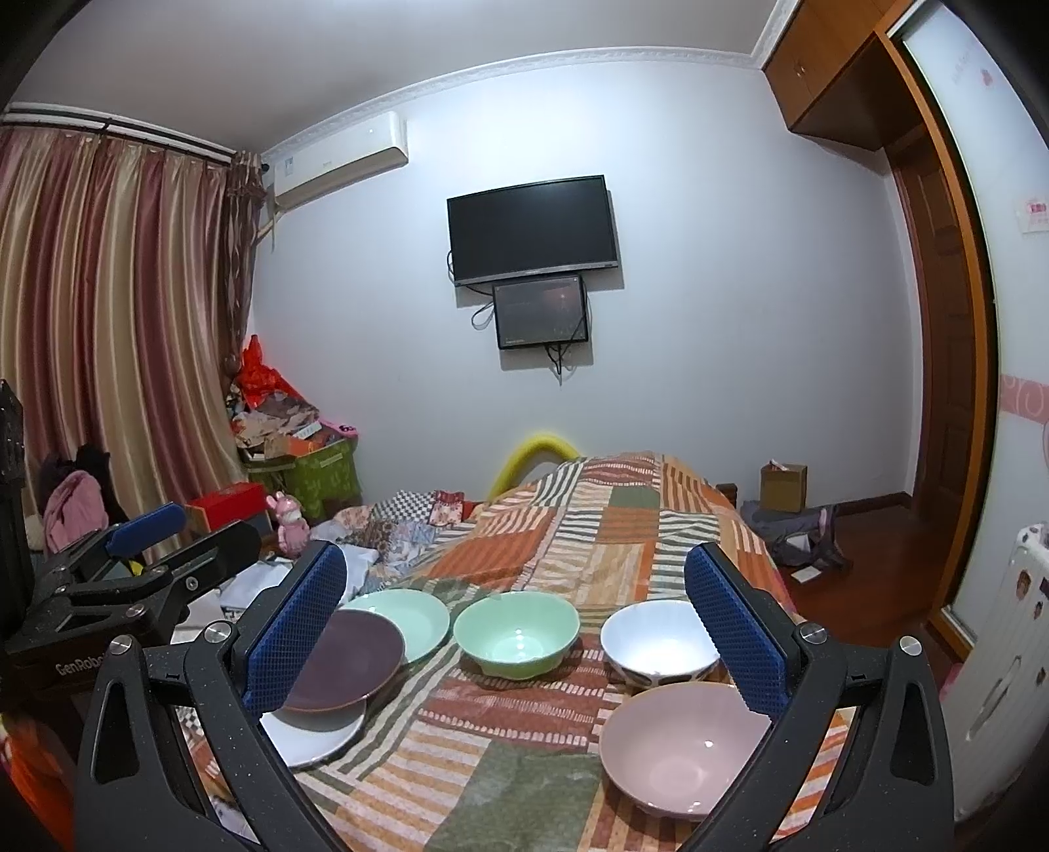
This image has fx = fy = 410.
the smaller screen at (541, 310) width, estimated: 38.3 cm
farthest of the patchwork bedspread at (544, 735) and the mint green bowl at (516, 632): the mint green bowl
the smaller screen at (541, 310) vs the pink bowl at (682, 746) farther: the smaller screen
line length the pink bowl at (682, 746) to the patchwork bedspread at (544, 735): 12.6 cm
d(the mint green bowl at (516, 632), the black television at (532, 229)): 160.9 cm
